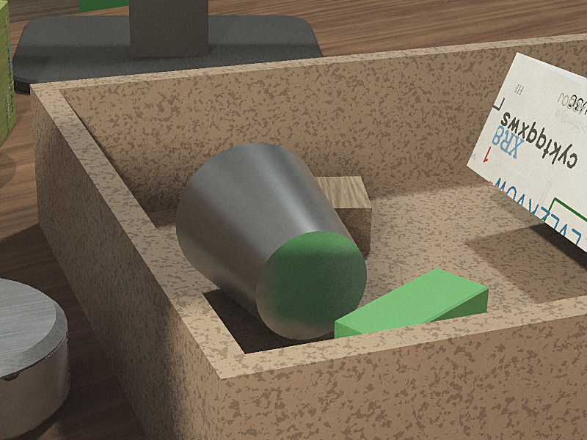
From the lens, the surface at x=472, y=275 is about 615 millimetres away.
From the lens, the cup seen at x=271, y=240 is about 516 millimetres away.
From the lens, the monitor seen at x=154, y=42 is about 908 millimetres away.
